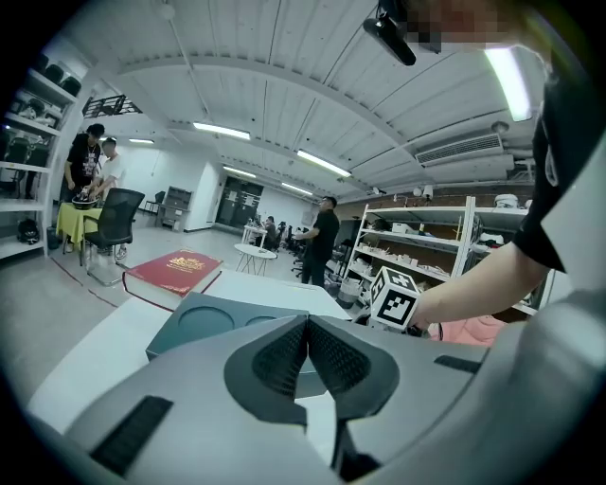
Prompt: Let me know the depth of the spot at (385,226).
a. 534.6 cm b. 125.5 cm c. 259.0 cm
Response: c

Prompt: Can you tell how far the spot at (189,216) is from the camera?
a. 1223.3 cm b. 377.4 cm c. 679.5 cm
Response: b

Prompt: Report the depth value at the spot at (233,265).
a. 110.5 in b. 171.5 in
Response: a

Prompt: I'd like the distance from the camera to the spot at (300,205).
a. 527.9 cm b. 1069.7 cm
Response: a

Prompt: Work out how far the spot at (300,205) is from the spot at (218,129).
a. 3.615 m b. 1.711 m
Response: a

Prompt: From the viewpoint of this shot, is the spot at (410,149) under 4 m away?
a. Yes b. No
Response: a

